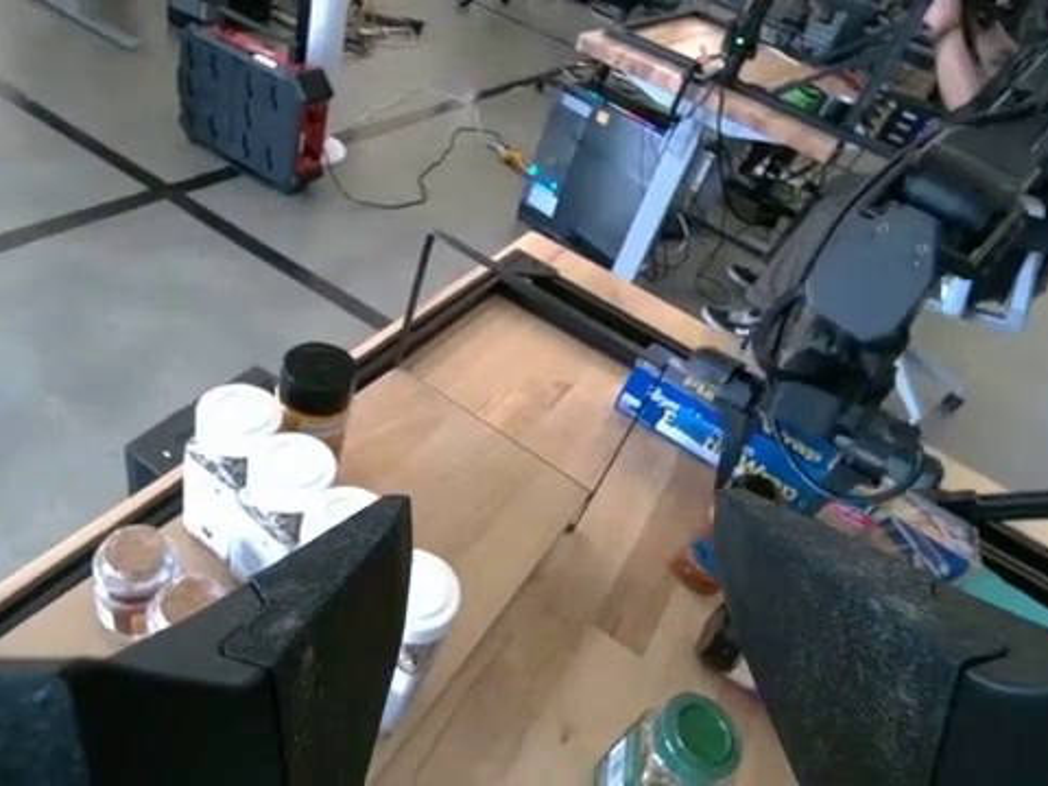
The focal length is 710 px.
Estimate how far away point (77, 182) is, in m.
2.274
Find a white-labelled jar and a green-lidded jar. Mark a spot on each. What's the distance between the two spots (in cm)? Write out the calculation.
White-labelled jar: at (236, 407), depth ≈ 38.2 cm
Green-lidded jar: at (677, 749), depth ≈ 36.1 cm
Offset across the image ≈ 29.2 cm
Depth offset = 38.2 - 36.1 = 2.1 cm
Straight-line distance = √(offset across the image² + depth offset²) = √(29.2² + 2.1²) = 29.3 cm
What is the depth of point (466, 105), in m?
3.776
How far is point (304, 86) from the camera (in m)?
2.384
